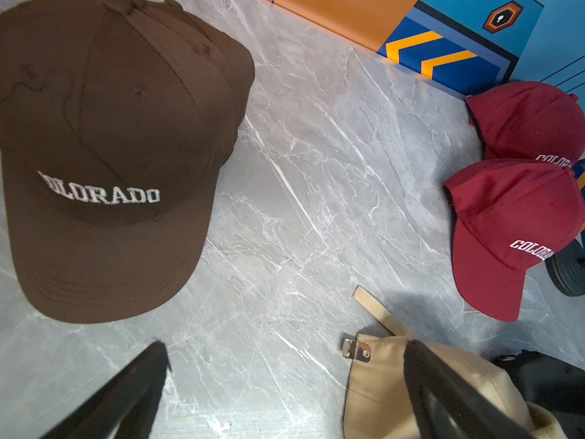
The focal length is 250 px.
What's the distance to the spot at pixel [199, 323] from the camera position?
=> Maybe 25.0 cm.
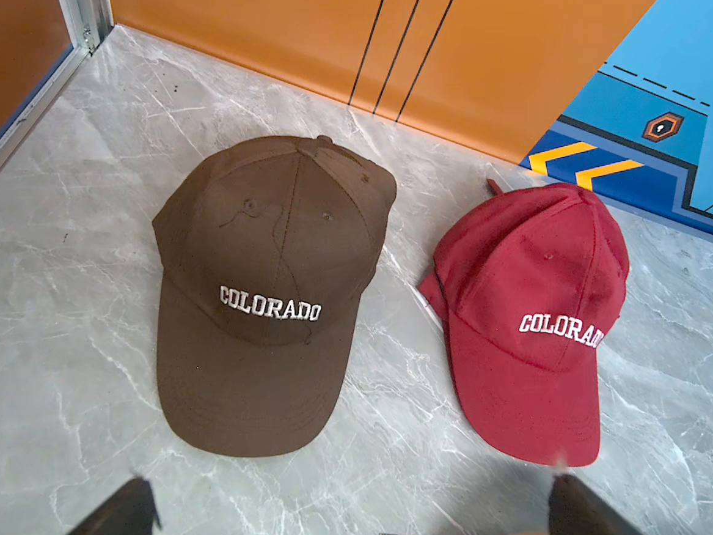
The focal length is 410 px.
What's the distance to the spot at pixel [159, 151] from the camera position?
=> Maybe 43.4 cm.
